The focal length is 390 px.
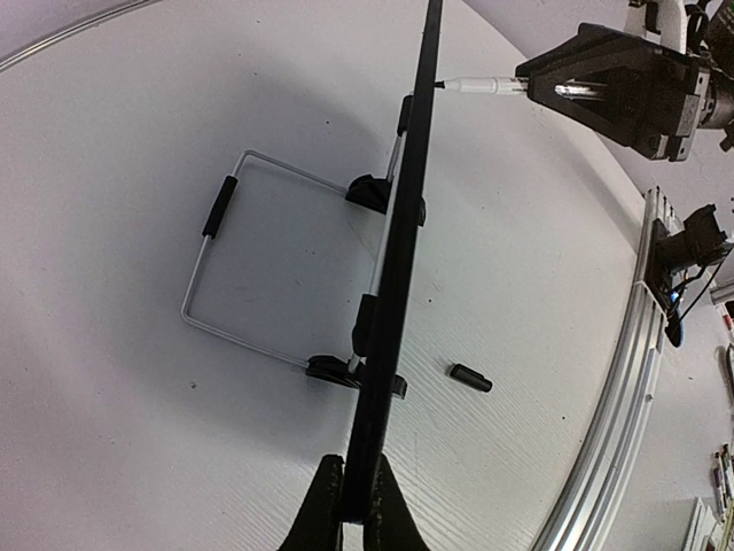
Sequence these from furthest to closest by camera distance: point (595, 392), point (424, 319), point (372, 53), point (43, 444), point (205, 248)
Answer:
point (372, 53) > point (595, 392) > point (424, 319) > point (205, 248) > point (43, 444)

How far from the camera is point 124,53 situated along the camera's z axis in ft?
1.04

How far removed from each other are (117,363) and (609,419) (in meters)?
0.50

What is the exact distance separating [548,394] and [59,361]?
1.433ft

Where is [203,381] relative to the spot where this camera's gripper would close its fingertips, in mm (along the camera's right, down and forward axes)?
(-107, 26, 155)

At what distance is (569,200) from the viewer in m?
0.50

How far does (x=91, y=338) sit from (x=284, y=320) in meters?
0.14

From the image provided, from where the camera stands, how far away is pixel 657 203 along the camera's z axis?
0.61 m

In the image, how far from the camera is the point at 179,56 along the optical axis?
1.114 ft

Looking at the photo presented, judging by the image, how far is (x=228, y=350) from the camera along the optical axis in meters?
0.26

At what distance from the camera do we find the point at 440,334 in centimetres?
33.4

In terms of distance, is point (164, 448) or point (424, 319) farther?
point (424, 319)

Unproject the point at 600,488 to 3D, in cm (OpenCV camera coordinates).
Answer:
(27.1, 24.5, 33.0)

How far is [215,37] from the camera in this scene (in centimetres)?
36.7

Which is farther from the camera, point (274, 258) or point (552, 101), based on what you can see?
point (274, 258)

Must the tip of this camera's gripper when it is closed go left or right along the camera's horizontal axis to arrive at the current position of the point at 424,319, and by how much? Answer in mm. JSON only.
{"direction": "right", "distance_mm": 58}

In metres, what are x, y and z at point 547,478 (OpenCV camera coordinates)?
(0.191, 0.210, 0.322)

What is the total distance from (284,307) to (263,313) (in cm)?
1.8

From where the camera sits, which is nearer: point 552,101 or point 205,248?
point 552,101

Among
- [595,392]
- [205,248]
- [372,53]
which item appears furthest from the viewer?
[372,53]

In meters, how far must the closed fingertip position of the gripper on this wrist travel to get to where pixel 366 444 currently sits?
0.03

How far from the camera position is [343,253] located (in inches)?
12.88

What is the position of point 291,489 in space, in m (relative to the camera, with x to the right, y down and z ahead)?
(-0.046, 0.155, 0.242)

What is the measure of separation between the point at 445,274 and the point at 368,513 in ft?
1.01

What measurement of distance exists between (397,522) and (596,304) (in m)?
0.49

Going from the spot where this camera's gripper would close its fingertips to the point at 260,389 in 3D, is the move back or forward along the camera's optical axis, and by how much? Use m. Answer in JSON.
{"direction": "forward", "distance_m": 0.168}

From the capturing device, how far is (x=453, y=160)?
42.6cm
